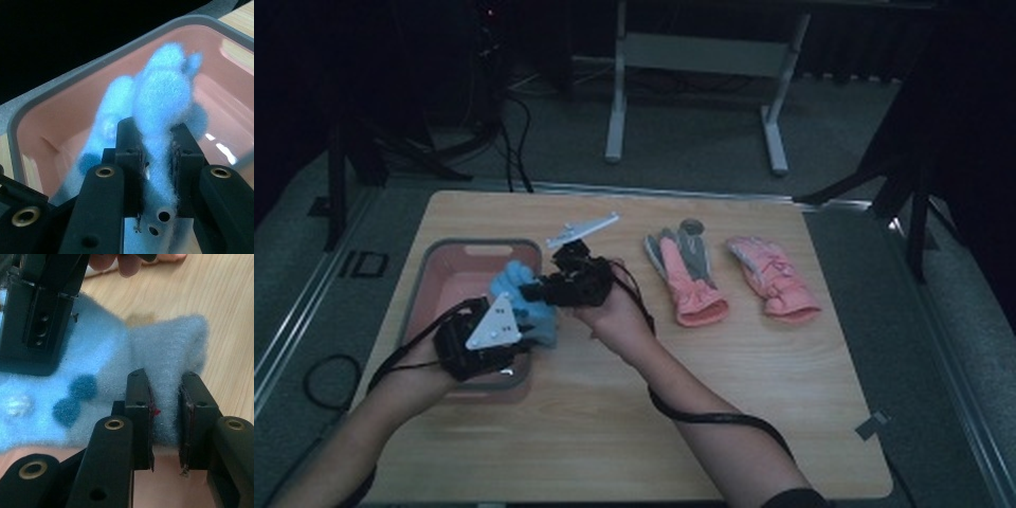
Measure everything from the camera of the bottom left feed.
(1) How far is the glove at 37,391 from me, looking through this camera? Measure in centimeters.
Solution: Approx. 11.5 centimeters
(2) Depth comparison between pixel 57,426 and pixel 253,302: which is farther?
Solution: Pixel 253,302
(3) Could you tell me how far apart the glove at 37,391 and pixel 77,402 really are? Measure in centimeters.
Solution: Approx. 2.3 centimeters
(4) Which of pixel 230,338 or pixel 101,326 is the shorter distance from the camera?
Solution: Pixel 101,326
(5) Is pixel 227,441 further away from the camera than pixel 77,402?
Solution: No
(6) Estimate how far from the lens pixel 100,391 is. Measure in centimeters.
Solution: Approx. 10.9 centimeters
